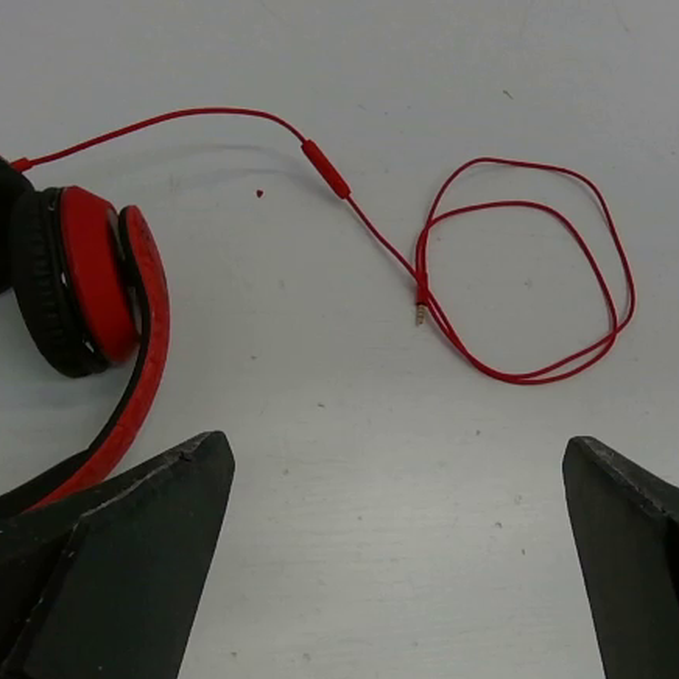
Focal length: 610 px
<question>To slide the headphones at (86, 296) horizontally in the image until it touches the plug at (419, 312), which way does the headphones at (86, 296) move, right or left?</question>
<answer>Right</answer>
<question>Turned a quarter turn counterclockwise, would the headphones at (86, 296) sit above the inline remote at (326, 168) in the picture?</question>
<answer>No</answer>
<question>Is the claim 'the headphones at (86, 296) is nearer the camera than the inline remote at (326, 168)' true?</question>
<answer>Yes</answer>
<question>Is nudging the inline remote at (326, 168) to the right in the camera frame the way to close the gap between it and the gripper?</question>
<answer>Yes</answer>
